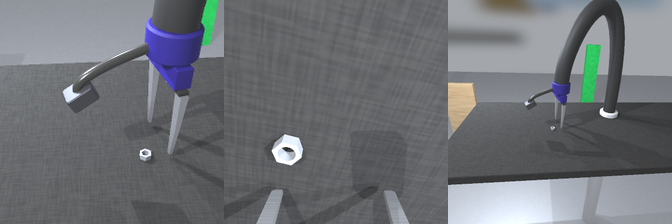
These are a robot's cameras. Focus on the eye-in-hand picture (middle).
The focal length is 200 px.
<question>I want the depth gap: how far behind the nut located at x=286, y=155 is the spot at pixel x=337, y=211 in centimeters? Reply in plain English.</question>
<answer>The camera's distance to the spot at pixel x=337, y=211 is greater than its distance to the nut located at x=286, y=155 by 3.3 centimetres.</answer>
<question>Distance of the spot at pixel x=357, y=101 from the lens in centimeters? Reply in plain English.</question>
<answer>In this image, the depth of the spot at pixel x=357, y=101 is roughly 11.4 centimetres.</answer>
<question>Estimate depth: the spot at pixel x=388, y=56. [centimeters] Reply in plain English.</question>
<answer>Along the camera's viewing axis, the spot at pixel x=388, y=56 is 10.2 centimetres out.</answer>
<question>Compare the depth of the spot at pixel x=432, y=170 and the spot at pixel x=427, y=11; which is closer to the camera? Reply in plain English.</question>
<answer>In the comparison between the spot at pixel x=432, y=170 and the spot at pixel x=427, y=11, the closer to the camera is the spot at pixel x=427, y=11.</answer>
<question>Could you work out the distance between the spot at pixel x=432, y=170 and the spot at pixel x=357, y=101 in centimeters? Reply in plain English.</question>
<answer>The estimated distance from the spot at pixel x=357, y=101 to the spot at pixel x=432, y=170 is 7.8 centimetres.</answer>
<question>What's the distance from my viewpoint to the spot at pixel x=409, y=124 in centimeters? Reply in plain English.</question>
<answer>The camera is separated from the spot at pixel x=409, y=124 by 12.2 centimetres.</answer>
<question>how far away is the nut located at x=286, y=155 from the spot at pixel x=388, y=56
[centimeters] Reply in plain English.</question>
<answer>The actual distance between the spot at pixel x=388, y=56 and the nut located at x=286, y=155 is close to 8.5 centimetres.</answer>
